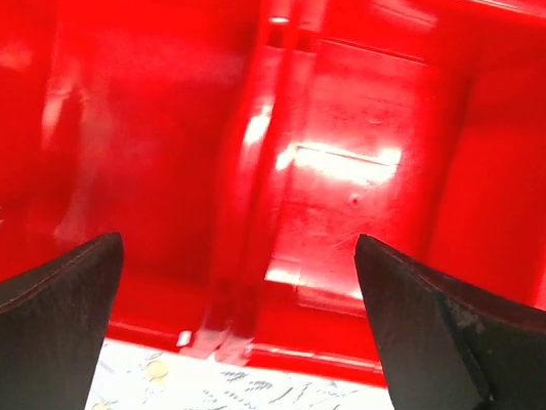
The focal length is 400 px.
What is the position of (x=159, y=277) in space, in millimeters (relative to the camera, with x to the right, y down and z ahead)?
(-63, 40, 220)

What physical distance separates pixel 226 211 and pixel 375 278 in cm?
5.5

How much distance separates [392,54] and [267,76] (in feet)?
0.35

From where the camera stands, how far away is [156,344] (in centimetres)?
17.7

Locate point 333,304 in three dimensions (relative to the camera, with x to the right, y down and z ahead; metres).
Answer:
(0.034, 0.057, 0.233)

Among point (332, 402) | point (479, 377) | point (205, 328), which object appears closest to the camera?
point (479, 377)

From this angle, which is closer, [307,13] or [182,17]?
[307,13]

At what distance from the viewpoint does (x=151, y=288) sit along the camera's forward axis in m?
0.21

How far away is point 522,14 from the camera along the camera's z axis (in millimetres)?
143

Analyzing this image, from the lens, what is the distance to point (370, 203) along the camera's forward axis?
22.6 centimetres

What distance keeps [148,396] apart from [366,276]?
164 millimetres

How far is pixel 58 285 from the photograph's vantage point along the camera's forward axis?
95 millimetres

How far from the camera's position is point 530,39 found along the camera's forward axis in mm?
157

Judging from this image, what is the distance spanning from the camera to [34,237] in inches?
8.05

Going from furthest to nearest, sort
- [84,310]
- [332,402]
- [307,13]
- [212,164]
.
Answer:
[332,402]
[212,164]
[307,13]
[84,310]

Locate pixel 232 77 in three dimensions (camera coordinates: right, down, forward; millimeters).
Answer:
(-21, -67, 208)

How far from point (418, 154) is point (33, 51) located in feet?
0.67

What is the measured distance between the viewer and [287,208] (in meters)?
0.22

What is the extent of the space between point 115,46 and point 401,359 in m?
0.19

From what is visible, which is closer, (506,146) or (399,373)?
(399,373)

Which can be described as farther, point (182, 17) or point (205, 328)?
point (182, 17)

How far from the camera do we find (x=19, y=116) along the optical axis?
182 mm

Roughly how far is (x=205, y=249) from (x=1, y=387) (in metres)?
0.15
